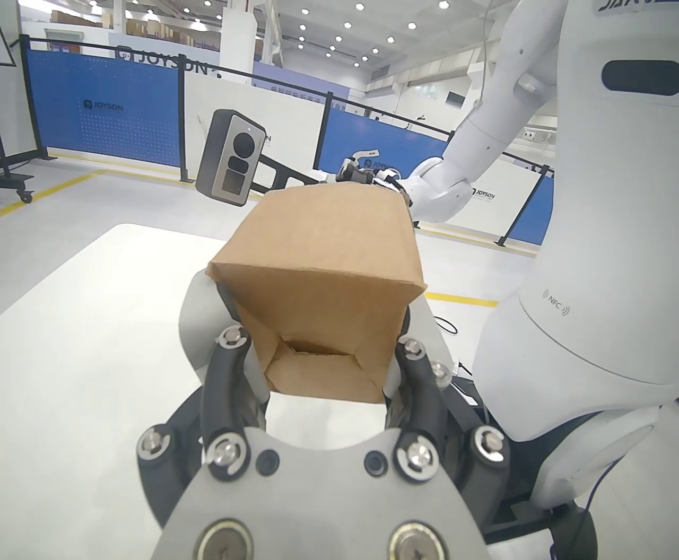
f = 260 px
### How far is the spot at x=399, y=231 from where the picture was taken (metres)?
0.10 m

### What's the range from the camera to the spot at x=315, y=51 (metres)?
5.30 m

### What distance is there between the spot at x=315, y=51 and the spot at x=529, y=145 (metres)?
4.76 m

### Is distance camera to the spot at x=59, y=263 smaller than 0.6 m?
Nope

